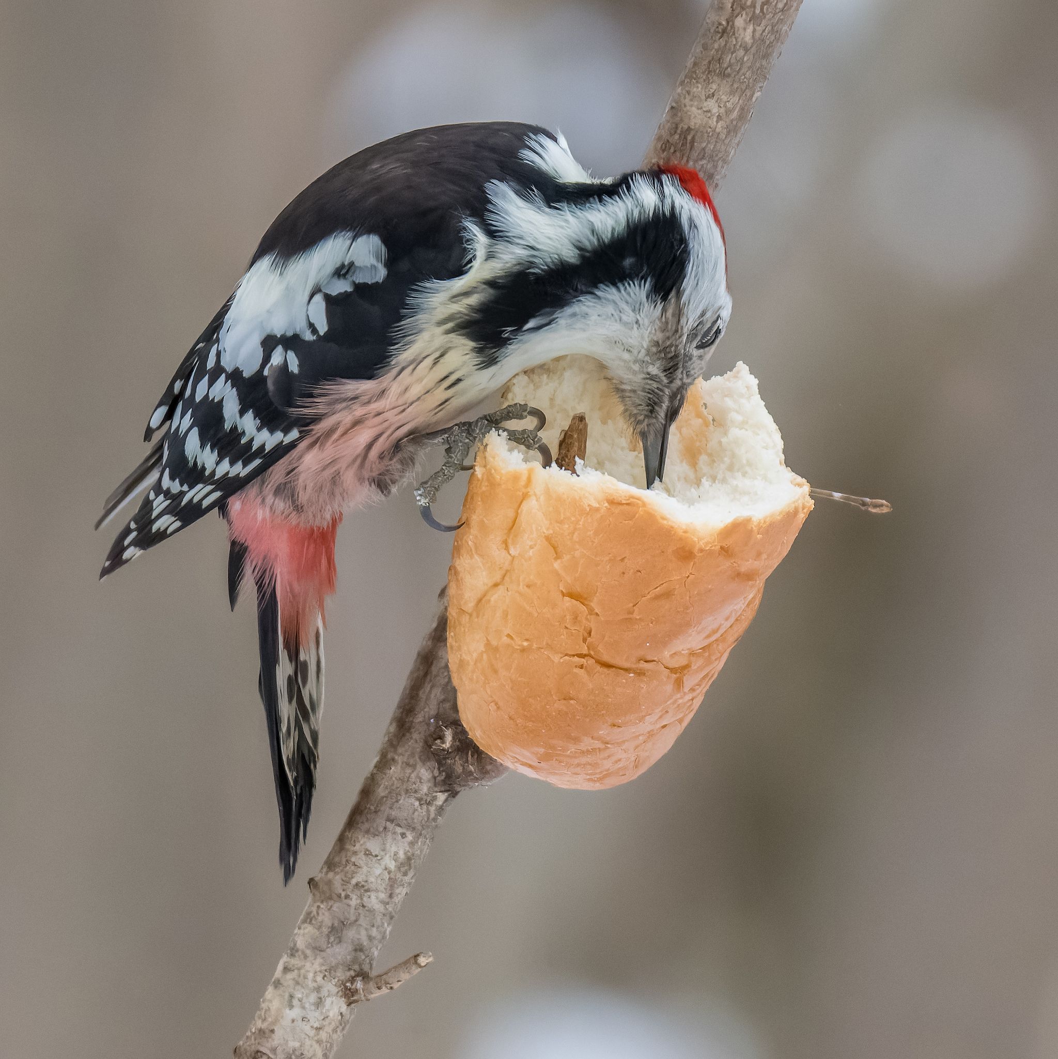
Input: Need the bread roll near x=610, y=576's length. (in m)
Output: Around 0.090 m long.
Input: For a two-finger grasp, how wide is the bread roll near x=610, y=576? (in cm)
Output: It's about 5.9 cm across.
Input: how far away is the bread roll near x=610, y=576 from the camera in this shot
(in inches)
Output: Looks like 8.7 in.
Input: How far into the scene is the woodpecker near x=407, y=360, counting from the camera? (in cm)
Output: About 22.8 cm.
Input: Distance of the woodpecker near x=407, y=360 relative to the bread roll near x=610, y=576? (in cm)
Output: Roughly 5.7 cm.
